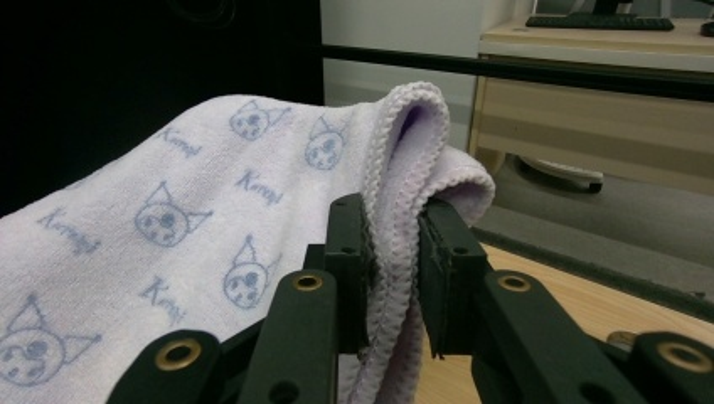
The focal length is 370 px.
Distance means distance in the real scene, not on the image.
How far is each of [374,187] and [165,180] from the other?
0.098 meters

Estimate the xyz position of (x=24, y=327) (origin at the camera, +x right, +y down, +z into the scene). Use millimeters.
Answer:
(-97, 37, 106)

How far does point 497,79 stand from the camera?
1.279m

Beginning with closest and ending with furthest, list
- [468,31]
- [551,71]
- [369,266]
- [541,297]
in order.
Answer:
[541,297]
[369,266]
[551,71]
[468,31]

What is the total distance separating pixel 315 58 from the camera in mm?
1295

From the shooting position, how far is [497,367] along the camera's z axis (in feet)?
0.219

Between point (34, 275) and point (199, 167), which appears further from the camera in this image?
point (199, 167)

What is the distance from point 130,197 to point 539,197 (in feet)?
5.779

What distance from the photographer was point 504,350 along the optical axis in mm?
59

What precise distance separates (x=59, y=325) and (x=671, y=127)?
141.5 cm

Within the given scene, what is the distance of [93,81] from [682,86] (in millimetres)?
1331

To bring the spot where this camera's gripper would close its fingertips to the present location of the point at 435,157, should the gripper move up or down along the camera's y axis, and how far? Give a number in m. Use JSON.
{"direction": "up", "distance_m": 0.018}

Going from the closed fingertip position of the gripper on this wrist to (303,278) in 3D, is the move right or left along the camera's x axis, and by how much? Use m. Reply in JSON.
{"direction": "left", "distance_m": 0.019}

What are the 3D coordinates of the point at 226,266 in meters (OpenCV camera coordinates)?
(-0.044, 0.022, 0.124)

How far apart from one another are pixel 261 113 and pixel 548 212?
1632mm

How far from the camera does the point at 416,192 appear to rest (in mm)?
91

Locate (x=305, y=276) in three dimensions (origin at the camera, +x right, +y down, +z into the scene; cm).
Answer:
(-1.0, 1.5, 7.1)

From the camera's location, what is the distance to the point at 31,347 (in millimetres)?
104

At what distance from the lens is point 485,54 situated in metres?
1.244

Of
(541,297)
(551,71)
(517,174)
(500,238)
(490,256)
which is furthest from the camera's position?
(517,174)

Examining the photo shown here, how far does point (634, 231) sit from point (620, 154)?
444mm

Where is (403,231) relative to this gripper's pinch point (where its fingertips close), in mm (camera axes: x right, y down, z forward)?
(3, 1, -22)

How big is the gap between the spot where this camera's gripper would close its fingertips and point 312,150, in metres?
0.050

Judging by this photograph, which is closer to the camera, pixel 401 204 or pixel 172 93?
pixel 401 204

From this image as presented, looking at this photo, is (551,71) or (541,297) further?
(551,71)

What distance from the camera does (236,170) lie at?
0.510 ft

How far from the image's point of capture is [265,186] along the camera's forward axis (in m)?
0.146
